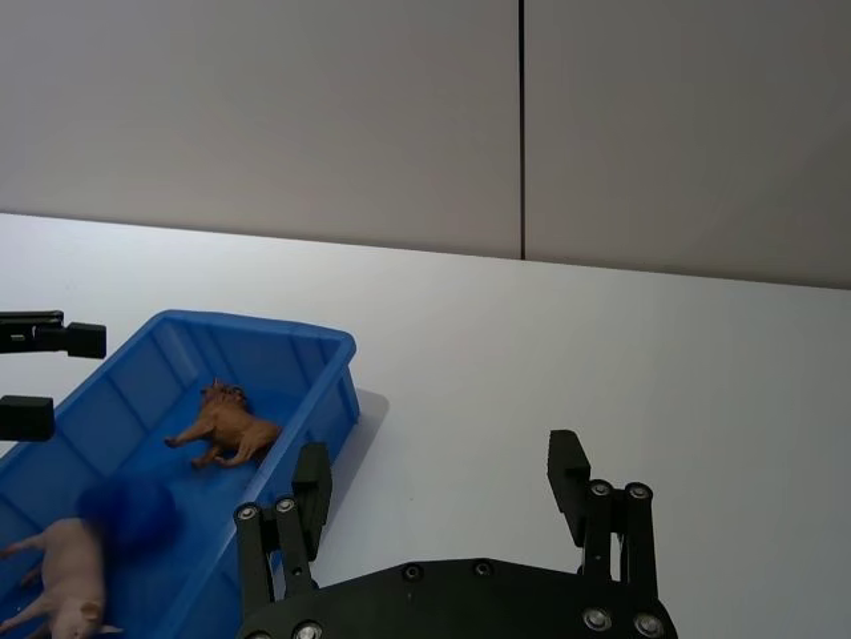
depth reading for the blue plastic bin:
41 cm
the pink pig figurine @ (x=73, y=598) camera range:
28 cm
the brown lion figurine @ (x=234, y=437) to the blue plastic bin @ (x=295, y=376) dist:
7 cm
